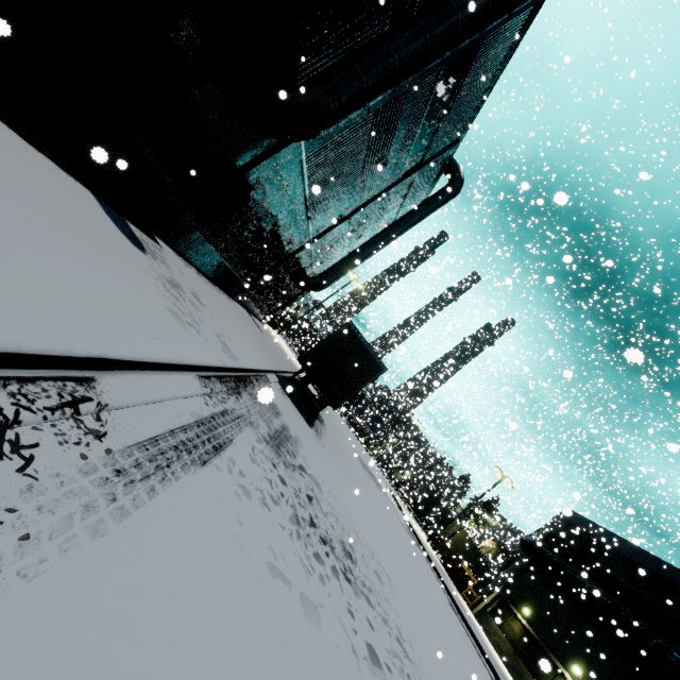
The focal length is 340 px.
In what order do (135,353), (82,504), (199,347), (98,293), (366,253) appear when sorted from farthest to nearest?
(366,253)
(199,347)
(98,293)
(135,353)
(82,504)

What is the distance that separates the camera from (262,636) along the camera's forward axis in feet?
9.47

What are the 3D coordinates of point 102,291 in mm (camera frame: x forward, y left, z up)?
(3842, 2683, 546)

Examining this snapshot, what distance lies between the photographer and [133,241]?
21.8 feet

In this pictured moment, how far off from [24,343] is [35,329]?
200 millimetres

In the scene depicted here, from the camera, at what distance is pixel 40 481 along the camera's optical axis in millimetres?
2023

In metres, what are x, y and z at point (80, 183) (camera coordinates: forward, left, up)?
(5.95, 4.54, 2.74)

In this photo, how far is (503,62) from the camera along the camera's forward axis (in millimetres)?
13922

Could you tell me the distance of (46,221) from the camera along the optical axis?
370cm

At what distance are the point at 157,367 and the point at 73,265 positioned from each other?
1382 mm

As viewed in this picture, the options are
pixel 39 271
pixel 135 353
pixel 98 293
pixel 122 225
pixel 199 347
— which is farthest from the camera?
pixel 122 225

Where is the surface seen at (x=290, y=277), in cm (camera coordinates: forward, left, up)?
(2045, 297, 374)

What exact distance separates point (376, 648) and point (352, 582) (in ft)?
3.47

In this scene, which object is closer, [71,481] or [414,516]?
[71,481]

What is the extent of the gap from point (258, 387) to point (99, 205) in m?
5.66

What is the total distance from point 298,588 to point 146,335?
3.51 metres

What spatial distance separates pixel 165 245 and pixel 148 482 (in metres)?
8.43

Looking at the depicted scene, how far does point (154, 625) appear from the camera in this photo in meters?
2.07

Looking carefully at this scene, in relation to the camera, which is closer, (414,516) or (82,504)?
(82,504)

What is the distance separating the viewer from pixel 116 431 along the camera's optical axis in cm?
293

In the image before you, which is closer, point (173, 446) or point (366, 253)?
point (173, 446)

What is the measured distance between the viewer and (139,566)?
7.41ft

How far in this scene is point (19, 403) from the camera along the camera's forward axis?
2137 millimetres
